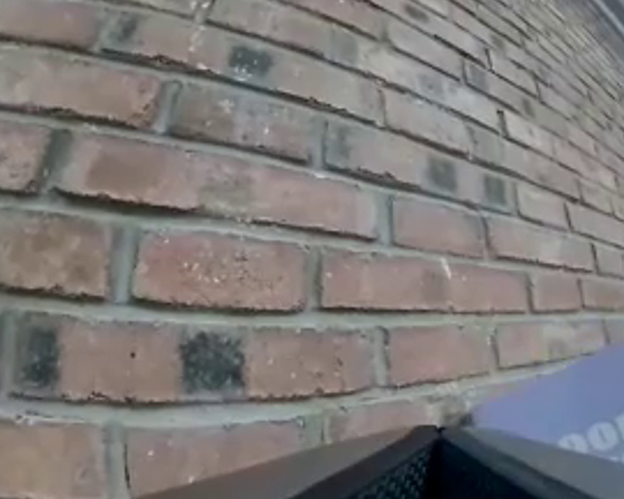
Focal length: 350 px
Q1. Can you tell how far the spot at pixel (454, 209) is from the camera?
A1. 0.325 m

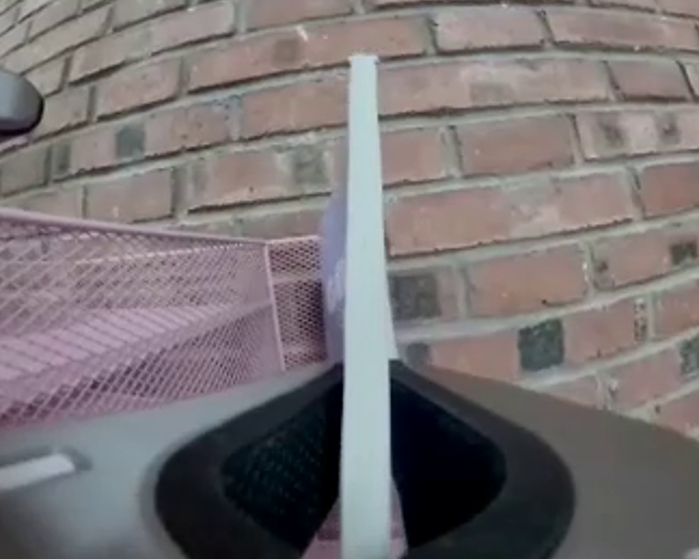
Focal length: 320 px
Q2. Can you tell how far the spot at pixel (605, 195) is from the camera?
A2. 0.240 m

